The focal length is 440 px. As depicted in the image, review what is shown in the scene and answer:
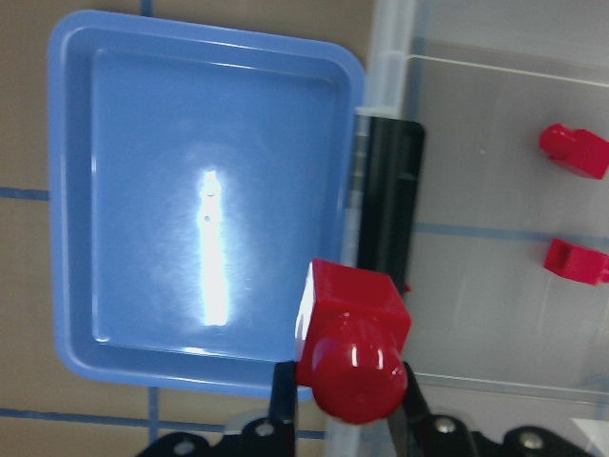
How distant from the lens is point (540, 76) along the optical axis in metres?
0.382

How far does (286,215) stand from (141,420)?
0.267 meters

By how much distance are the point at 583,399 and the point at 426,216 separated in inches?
10.58

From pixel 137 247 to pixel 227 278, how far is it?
3.43 inches

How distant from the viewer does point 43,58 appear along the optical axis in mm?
374

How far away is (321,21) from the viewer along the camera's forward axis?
365 mm

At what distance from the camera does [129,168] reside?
390 millimetres

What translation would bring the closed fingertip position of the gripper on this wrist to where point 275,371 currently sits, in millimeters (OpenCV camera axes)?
(-23, -9, -10)

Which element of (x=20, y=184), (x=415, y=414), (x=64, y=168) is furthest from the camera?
(x=20, y=184)

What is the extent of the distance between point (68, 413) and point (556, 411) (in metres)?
0.509

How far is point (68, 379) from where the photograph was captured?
1.468 ft

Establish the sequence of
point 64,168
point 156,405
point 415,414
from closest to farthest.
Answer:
point 415,414 → point 64,168 → point 156,405

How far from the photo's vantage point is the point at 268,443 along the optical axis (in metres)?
0.107

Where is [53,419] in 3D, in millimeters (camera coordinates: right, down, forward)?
(-263, 197, 457)

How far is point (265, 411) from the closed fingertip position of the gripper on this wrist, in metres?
0.322

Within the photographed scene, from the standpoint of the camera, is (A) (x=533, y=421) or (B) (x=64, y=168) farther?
(A) (x=533, y=421)

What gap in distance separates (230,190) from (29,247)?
0.650 feet

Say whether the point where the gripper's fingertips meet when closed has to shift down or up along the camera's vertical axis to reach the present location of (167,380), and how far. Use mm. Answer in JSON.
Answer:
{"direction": "down", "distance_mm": 80}

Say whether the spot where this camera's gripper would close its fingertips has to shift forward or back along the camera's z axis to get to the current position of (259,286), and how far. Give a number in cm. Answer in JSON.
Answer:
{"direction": "forward", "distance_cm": 26.2}

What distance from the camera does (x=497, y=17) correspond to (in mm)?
367

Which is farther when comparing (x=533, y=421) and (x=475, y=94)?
(x=533, y=421)

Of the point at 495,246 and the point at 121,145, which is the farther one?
the point at 495,246

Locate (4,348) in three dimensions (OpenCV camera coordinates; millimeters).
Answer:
(-301, 118, 437)

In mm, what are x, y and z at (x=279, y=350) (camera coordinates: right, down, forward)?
(-28, 120, 439)

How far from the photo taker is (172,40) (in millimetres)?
352

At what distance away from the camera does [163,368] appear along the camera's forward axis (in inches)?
16.18
